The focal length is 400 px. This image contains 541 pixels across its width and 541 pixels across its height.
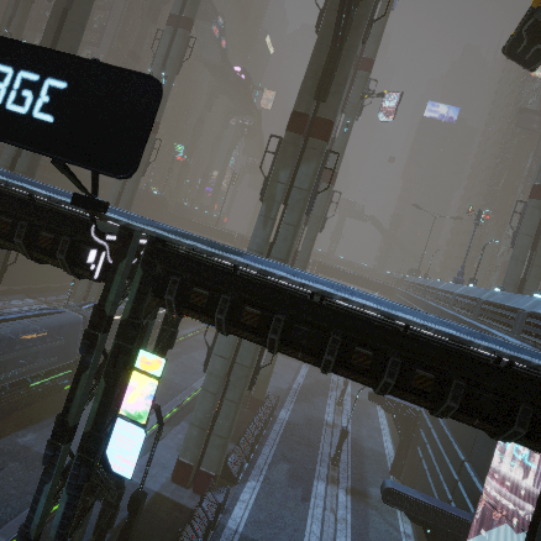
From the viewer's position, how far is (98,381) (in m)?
11.7

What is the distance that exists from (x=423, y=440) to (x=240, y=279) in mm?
21929

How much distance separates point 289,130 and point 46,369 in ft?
60.6

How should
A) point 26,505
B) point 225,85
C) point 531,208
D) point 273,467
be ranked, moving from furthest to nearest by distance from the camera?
point 225,85 → point 531,208 → point 273,467 → point 26,505

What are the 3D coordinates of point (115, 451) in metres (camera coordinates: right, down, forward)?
(-3.91, 4.51, 10.56)

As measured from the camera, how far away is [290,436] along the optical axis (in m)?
29.1

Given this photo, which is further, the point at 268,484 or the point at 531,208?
the point at 531,208

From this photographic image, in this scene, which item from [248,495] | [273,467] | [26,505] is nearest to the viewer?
[26,505]

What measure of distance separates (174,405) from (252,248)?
15168 millimetres

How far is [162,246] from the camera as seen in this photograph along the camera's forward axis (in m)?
9.60

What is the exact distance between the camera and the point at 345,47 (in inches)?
726

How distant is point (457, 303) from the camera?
28362mm

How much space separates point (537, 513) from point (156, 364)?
38.0ft

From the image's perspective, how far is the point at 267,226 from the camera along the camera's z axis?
19340mm

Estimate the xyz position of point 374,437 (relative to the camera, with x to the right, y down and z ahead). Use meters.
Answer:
(8.62, 13.54, 33.60)

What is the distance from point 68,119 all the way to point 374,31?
2846 cm

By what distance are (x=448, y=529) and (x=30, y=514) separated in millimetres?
14505

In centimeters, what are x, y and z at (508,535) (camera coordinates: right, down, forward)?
(792, 870, 1376)

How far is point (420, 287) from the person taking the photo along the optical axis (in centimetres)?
4403

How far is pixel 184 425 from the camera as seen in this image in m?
25.9

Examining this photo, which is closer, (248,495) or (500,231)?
(248,495)

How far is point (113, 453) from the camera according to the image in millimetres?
10580

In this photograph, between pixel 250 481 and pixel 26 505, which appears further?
pixel 250 481
